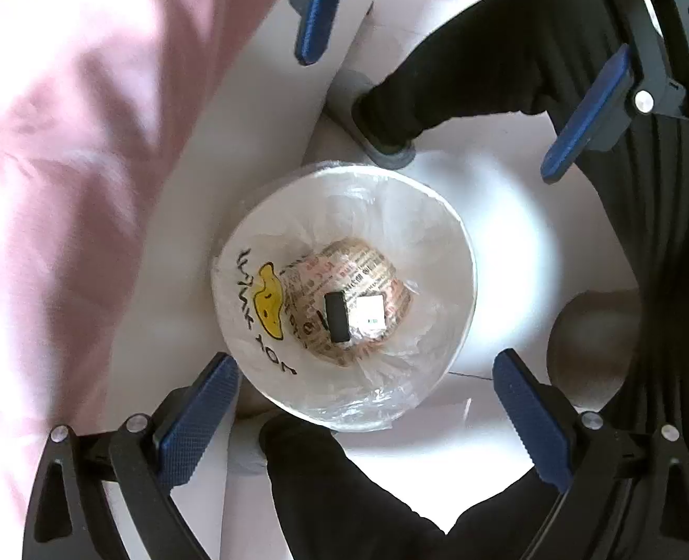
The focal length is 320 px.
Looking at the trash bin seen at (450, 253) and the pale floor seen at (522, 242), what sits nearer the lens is the trash bin.
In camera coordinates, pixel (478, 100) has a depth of 31.7 cm.
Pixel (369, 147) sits 56.7 cm from the camera.
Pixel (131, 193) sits 8.4 cm from the camera.
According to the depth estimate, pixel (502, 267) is 58.1 cm from the camera.
